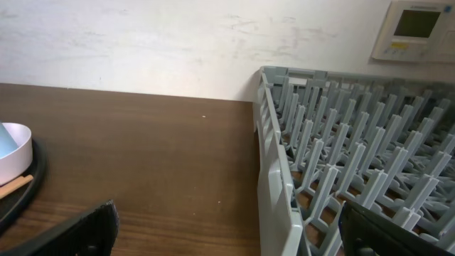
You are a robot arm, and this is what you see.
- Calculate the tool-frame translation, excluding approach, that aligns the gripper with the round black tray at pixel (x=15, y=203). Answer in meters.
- It's 0.267 m to the left and 0.136 m down.
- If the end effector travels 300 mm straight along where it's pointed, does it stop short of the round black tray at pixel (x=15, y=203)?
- No.
